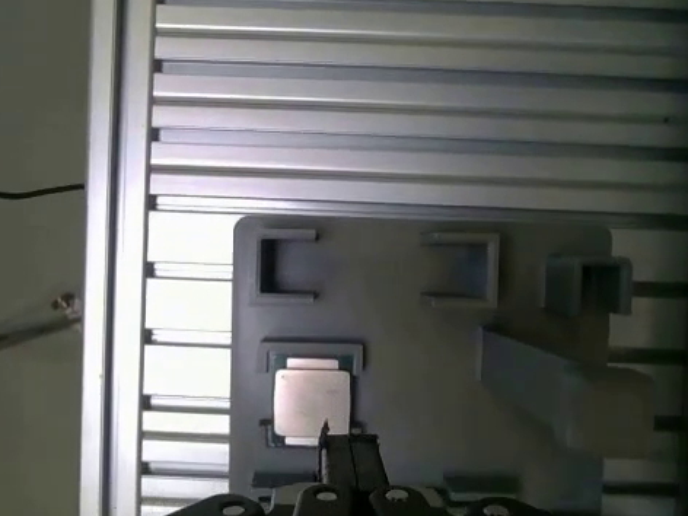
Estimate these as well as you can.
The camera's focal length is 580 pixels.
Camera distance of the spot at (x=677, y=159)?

35.0cm

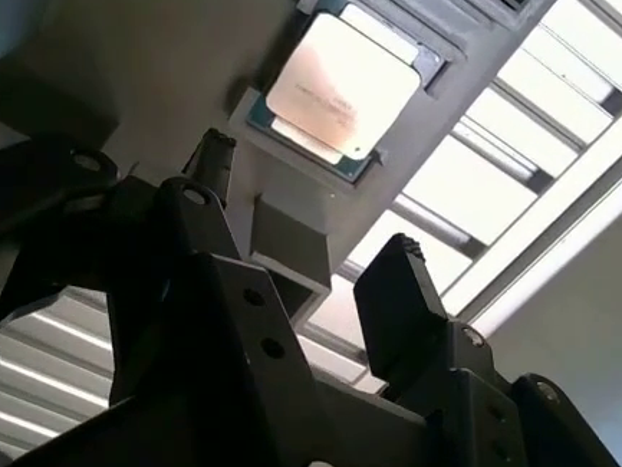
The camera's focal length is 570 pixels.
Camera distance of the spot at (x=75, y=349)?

27.8cm

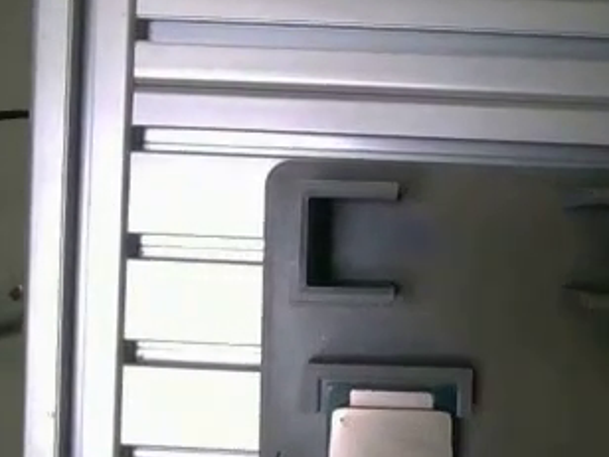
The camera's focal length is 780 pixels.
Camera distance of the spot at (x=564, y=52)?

28.2cm

